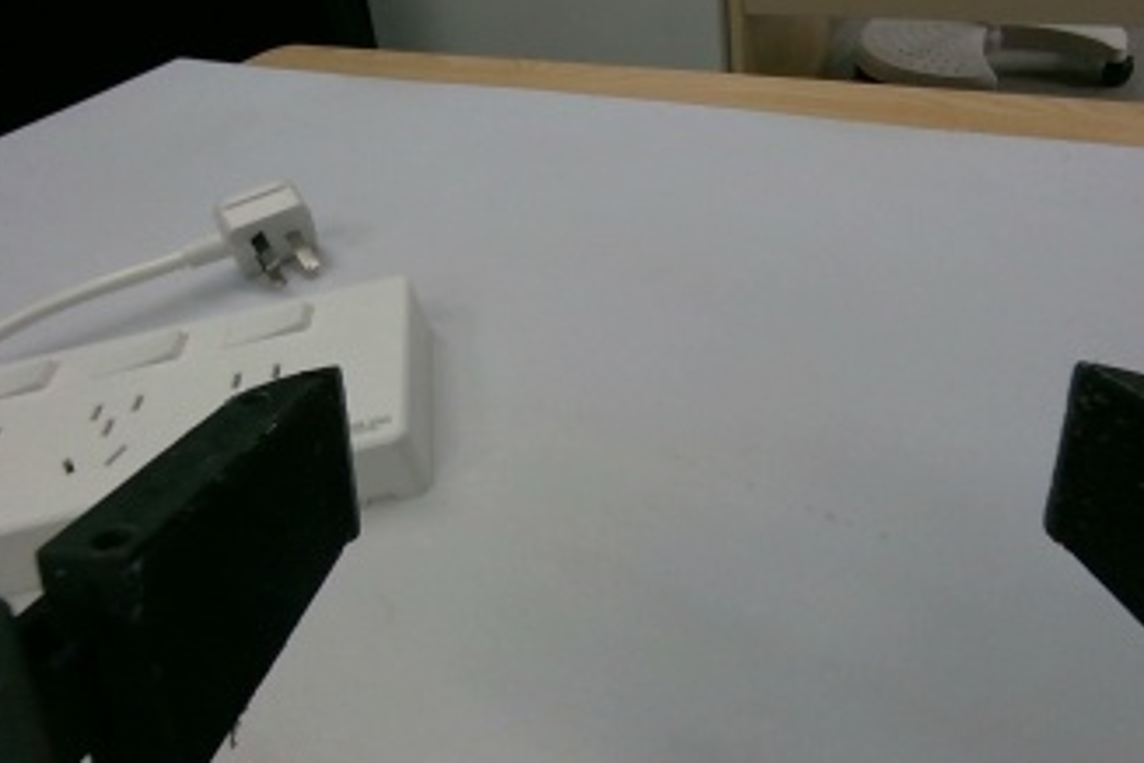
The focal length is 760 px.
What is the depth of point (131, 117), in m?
0.527
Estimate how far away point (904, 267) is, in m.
0.281
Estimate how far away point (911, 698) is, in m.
0.163
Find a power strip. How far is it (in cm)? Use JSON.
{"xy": [22, 439], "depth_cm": 23.1}
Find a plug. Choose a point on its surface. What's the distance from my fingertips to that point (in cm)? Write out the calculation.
Where the fingertips would meet: at (692, 386), depth ≈ 11.2 cm
Plug: at (264, 222), depth ≈ 31.7 cm
Ahead = object depth − fingertip depth = 31.7 − 11.2 = 20.5 cm
Right of the fingertips ≈ -16.2 cm
Down from the fingertips ≈ -5.7 cm
Distance = √(ahead² + right² + down²) = √(20.5² + (-16.2)² + (-5.7)²) = 26.7 cm
